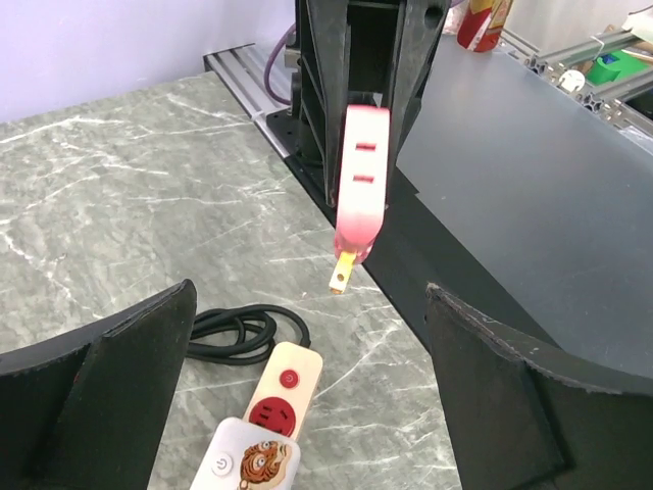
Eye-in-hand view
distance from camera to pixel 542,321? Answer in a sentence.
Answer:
Pixel 542,321 lies at roughly 41.6 centimetres from the camera.
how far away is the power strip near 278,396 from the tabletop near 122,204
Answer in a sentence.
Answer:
The distance from the tabletop near 122,204 to the power strip near 278,396 is 29.8 centimetres.
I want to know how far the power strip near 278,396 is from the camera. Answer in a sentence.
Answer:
Measured from the camera, the power strip near 278,396 is 32.7 centimetres away.
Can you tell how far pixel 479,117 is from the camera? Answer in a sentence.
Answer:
The depth of pixel 479,117 is 61.4 centimetres.
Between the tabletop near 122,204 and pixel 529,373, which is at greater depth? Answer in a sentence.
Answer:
Between the tabletop near 122,204 and pixel 529,373, the greater distance from the camera belongs to the tabletop near 122,204.
